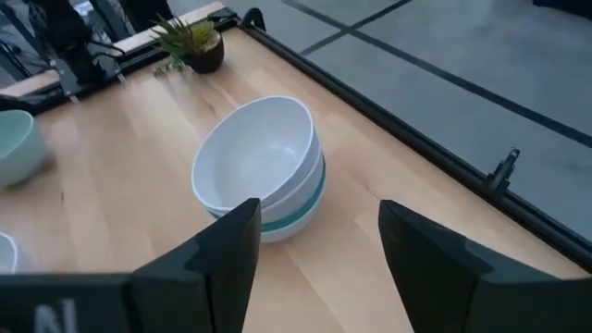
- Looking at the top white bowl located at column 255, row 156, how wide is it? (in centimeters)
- Approximately 14.9 centimeters.
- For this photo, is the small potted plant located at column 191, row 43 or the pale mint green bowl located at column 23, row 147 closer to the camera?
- Closer: the pale mint green bowl
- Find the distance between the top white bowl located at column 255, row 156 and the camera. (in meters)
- Maybe 0.382 meters.
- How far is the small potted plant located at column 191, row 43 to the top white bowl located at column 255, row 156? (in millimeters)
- They're about 357 millimeters apart.
